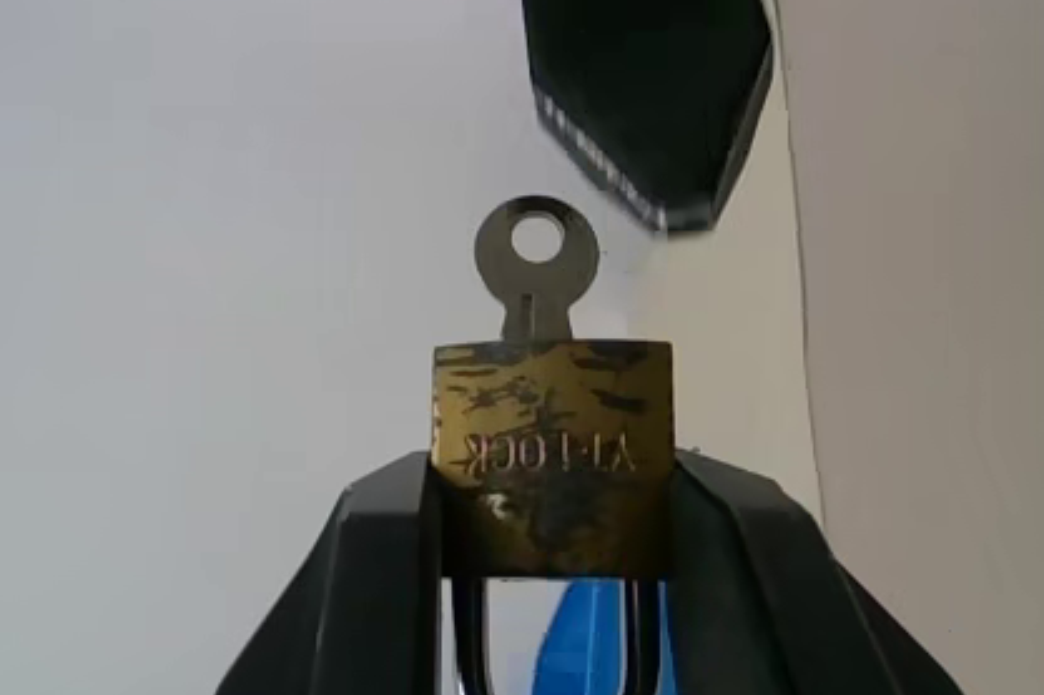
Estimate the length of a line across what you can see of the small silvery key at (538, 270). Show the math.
Actual size ~ 1.3 cm
Opposite edges: (478, 270), (596, 270)
Size in the image = 596 - 478 = 118 px
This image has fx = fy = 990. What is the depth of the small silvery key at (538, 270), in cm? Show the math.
Depth = focal length * actual size / size in the image = 990 * 1.3 / 118 = 10.9 cm
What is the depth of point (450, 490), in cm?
9.5
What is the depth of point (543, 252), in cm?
12.5
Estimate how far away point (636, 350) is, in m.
0.098
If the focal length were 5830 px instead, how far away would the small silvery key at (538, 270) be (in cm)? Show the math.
Depth = focal length * actual size / size in the image = 5830 * 1.3 / 118 = 64.2 cm
